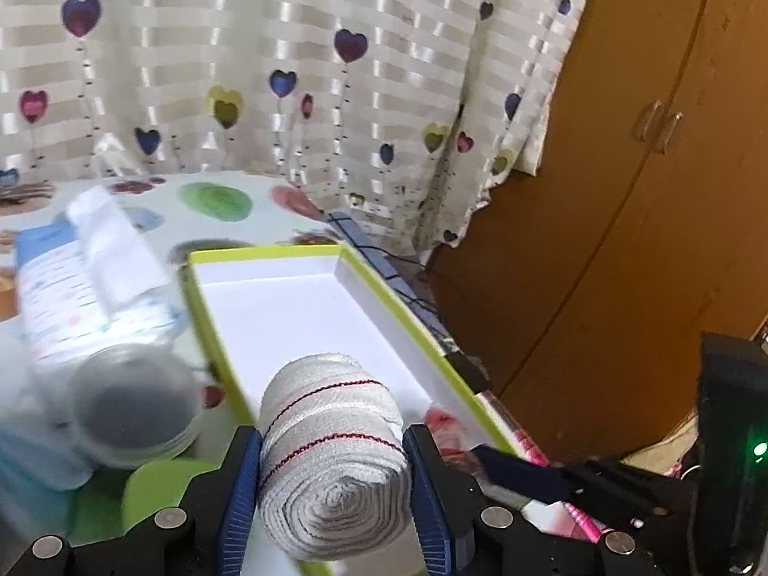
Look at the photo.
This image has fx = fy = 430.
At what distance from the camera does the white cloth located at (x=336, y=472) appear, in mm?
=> Somewhere near 102 millimeters.
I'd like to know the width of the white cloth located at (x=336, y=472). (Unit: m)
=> It's about 0.039 meters across.
